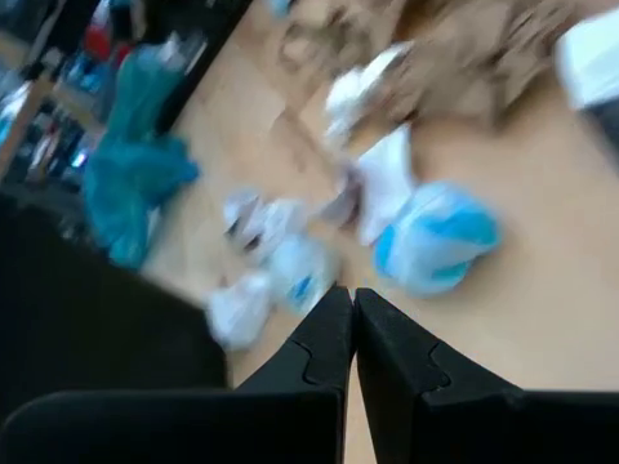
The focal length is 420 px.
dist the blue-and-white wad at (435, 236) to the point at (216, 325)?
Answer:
18.7 centimetres
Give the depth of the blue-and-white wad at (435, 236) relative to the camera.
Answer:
16.5 centimetres
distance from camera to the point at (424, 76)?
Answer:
22.2 centimetres
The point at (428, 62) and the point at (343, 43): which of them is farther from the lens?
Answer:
The point at (343, 43)
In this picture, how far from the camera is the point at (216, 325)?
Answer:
29.6 centimetres
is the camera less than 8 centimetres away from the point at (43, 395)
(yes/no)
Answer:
No
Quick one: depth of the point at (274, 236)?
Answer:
28.0 centimetres
